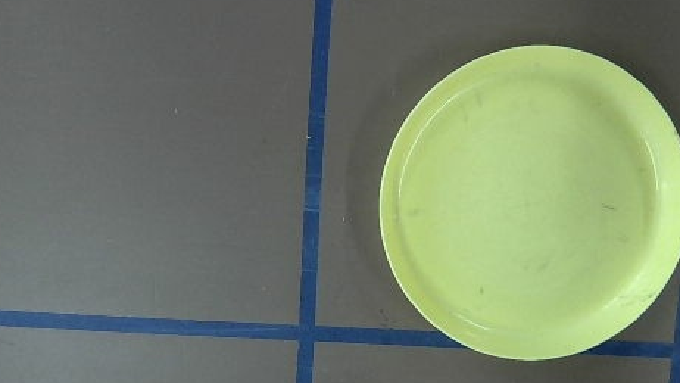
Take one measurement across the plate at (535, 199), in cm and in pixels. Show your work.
Real size ≈ 18.7 cm
Edges: (535, 46), (535, 360)
Apparent size = 360 − 46 = 314 px
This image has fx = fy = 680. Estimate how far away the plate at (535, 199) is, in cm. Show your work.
Depth = focal length × real size ÷ apparent size = 680 × 18.7 ÷ 314 = 40.5 cm
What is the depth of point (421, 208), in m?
0.413
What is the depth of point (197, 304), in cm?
42.0
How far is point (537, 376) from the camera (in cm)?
43.4
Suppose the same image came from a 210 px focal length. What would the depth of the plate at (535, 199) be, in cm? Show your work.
Depth = focal length × real size ÷ apparent size = 210 × 18.7 ÷ 314 = 12.5 cm
